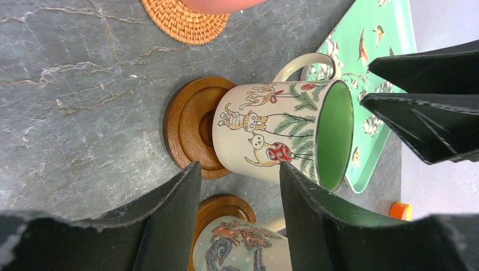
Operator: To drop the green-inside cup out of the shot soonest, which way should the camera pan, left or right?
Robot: Left.
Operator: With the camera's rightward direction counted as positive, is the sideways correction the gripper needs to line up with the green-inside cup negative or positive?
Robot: Positive.
